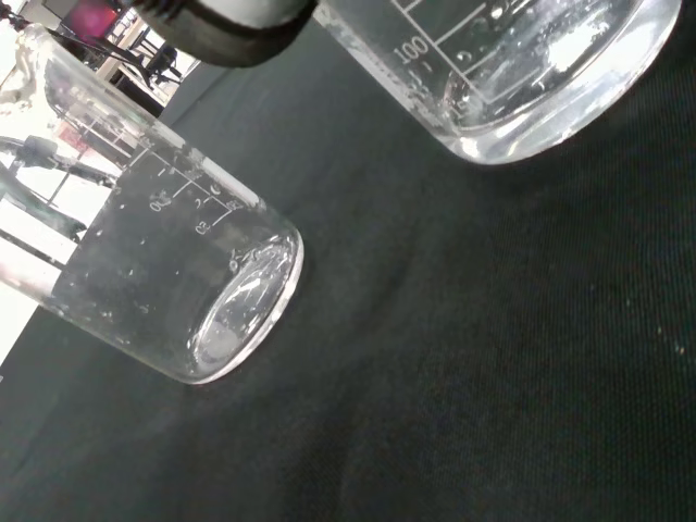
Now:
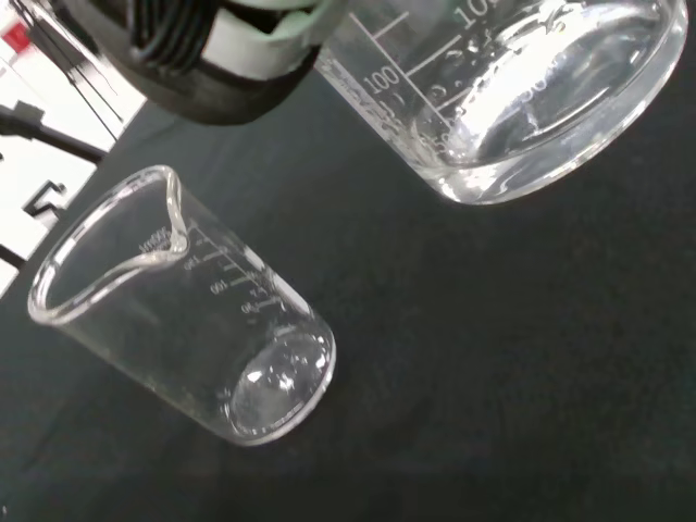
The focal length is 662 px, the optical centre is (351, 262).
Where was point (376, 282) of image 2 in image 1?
[351, 169]
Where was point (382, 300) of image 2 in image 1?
[355, 184]
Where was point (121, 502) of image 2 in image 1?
[87, 482]
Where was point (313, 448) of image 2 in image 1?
[275, 363]
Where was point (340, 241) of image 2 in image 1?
[317, 148]
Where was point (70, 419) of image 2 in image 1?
[60, 412]
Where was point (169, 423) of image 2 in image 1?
[141, 386]
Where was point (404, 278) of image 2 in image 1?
[379, 153]
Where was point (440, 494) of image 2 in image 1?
[414, 366]
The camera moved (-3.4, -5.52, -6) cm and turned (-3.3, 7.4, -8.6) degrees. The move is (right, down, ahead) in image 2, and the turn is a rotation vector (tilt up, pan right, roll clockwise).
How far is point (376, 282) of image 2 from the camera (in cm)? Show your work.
Same point in image 1: (351, 169)
Lens distortion: small
Corrected for the turn = (351, 169) rotated by (3.3, -7.4, 8.6) degrees = (282, 124)
Parallax in y = 124 - 282 = -158 px
Pixels from centre = 124 - 262 = -138 px
Depth = (focal length * move down - pixels from centre * move ahead) / parallax = (662 * (-5.52) - (-138) * (-6)) / (-158) = (-3654.24 - 828) / (-158) = -4482.24 / (-158) = 28.4 cm
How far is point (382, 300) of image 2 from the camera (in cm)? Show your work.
Same point in image 1: (355, 184)
Lens distortion: small
Corrected for the turn = (355, 184) rotated by (3.3, -7.4, 8.6) degrees = (284, 140)
Parallax in y = 140 - 300 = -160 px
Pixels from centre = 140 - 262 = -122 px
Depth = (focal length * move down - pixels from centre * move ahead) / parallax = (662 * (-5.52) - (-122) * (-6)) / (-160) = (-3654.24 - 732) / (-160) = -4386.24 / (-160) = 27.4 cm
